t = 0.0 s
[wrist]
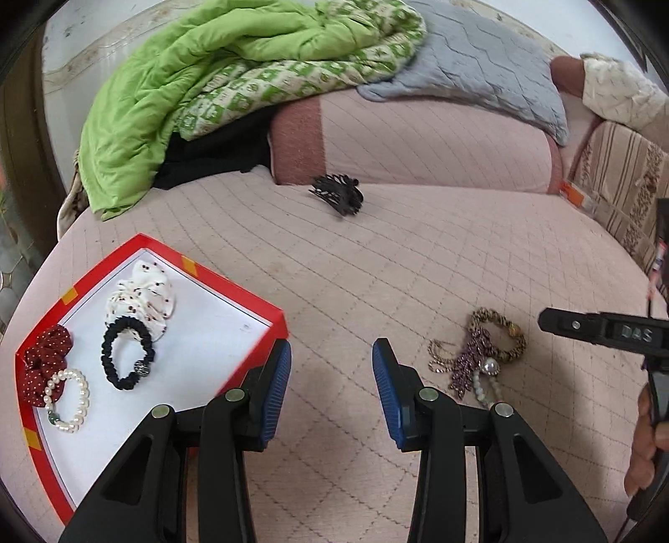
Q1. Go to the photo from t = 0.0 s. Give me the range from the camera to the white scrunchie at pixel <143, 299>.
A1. 17.0 centimeters.

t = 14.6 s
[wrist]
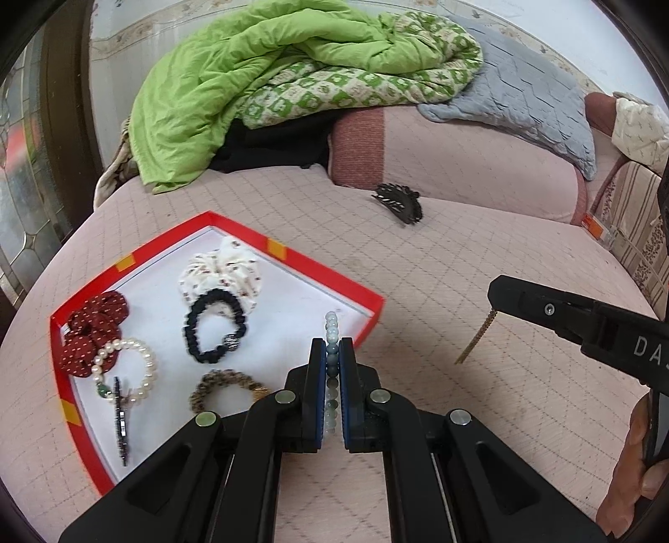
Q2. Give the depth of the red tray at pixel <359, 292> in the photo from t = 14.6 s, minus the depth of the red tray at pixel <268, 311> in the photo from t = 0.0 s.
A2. 3.4 centimeters.

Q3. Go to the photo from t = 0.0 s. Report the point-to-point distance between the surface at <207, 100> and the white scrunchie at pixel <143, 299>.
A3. 43.3 centimeters.

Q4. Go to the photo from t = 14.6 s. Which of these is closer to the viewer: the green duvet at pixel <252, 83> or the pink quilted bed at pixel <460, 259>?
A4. The pink quilted bed.

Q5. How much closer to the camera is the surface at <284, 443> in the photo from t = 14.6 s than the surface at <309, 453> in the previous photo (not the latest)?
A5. 7.2 centimeters.

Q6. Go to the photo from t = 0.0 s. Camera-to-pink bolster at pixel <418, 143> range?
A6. 43.8 centimeters.

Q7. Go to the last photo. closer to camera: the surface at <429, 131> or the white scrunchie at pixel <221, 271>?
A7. The white scrunchie at pixel <221, 271>.

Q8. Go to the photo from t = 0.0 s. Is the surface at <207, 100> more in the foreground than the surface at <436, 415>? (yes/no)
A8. No.

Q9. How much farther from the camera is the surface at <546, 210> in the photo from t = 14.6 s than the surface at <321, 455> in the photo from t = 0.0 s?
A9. 36.7 centimeters.

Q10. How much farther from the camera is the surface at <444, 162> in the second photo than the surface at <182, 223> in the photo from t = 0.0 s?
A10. 13.3 centimeters.

